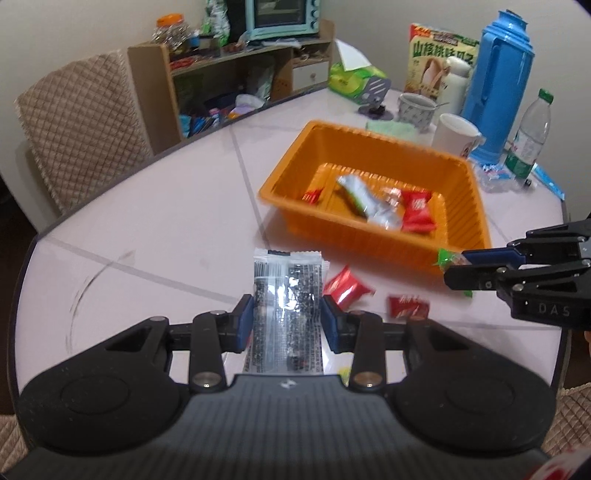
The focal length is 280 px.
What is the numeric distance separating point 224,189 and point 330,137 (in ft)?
0.61

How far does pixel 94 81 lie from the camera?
2.202 ft

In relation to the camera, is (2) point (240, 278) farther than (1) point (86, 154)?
No

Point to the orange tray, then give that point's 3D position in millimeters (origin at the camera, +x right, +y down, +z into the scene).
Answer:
(462, 206), at (248, -37, 333)

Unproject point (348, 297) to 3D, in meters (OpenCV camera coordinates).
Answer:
(0.060, 0.063, 0.259)

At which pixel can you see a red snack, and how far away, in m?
(416, 210), 0.344 m

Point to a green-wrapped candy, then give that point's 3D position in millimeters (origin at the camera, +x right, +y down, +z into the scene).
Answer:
(447,256), at (121, 18, 182)

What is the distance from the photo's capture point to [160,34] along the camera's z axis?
31.20 inches

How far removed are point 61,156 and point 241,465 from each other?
1.09 metres

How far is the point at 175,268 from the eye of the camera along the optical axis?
0.31m

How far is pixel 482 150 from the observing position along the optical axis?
0.47 m

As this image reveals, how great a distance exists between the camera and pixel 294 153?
355 mm

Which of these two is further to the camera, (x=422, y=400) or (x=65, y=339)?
(x=65, y=339)

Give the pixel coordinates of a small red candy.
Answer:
(312, 195)

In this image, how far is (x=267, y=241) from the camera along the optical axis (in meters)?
0.34

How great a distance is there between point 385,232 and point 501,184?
1.190ft

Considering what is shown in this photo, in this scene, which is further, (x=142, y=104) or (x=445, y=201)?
(x=142, y=104)

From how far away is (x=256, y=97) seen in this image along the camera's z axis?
112.8 centimetres

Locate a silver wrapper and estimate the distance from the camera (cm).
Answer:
(366,199), 35.4 cm

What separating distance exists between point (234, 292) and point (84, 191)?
0.93 m

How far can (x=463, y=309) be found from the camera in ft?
0.90

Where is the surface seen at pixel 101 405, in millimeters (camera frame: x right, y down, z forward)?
(-42, 39, 42)

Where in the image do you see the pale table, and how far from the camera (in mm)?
[148, 229], 354 mm
